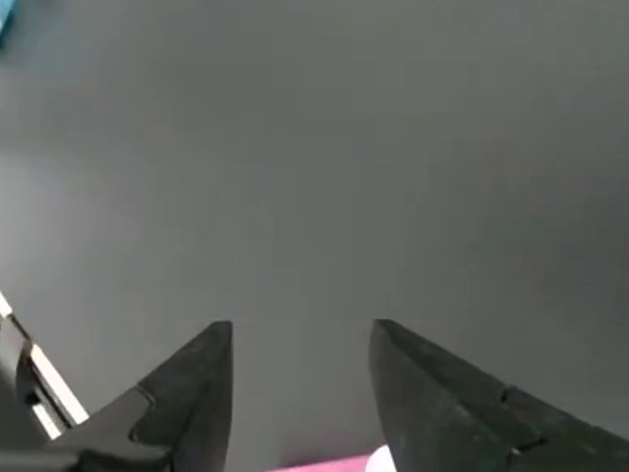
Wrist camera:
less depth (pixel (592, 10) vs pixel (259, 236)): pixel (592, 10)
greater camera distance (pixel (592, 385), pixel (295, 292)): pixel (295, 292)
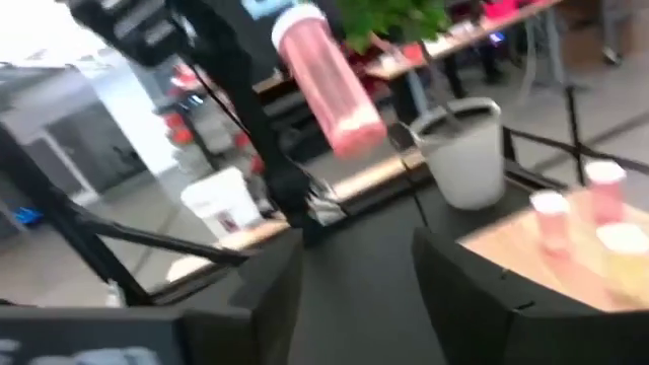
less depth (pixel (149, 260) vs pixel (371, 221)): pixel (371, 221)
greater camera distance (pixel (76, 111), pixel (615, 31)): pixel (76, 111)
